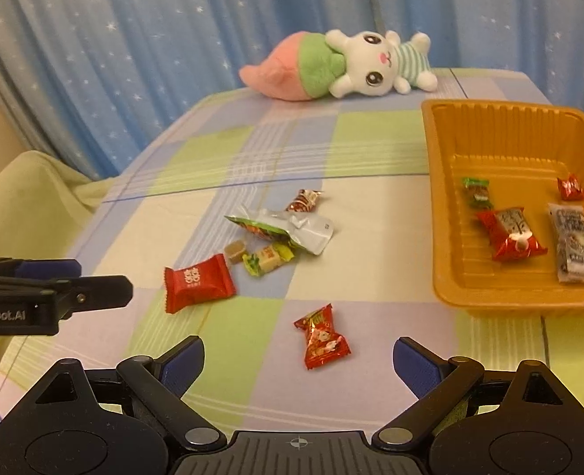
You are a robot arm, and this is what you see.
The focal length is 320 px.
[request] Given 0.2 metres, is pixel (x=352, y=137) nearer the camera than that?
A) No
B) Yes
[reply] A
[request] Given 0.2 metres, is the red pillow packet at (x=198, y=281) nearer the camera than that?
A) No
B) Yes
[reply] A
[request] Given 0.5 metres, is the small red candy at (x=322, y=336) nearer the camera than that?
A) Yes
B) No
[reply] A
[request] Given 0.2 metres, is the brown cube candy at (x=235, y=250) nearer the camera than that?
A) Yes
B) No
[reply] B
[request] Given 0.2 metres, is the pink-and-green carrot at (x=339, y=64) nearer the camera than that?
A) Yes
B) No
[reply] B
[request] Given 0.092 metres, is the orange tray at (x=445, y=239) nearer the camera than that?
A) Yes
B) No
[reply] B
